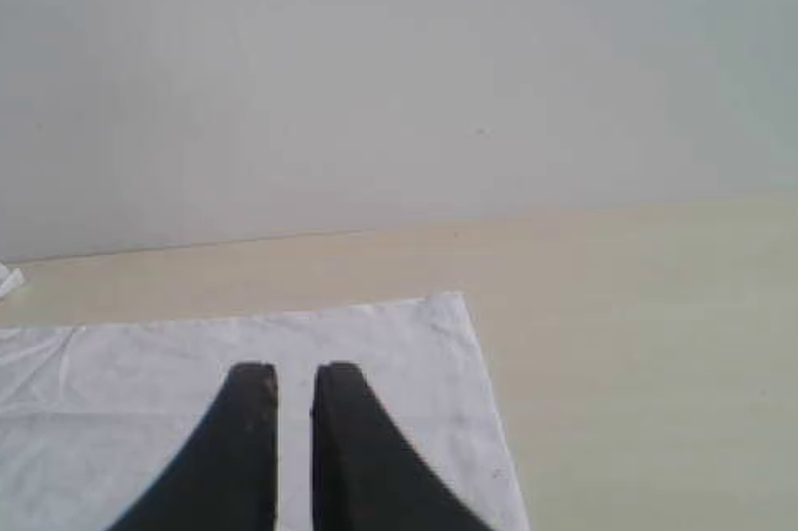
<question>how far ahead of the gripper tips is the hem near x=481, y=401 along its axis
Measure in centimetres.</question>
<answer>29.2 cm</answer>
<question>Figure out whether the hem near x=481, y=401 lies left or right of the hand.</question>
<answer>right</answer>
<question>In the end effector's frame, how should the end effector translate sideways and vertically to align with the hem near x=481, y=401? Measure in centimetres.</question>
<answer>right: 11.1 cm, down: 19.9 cm</answer>
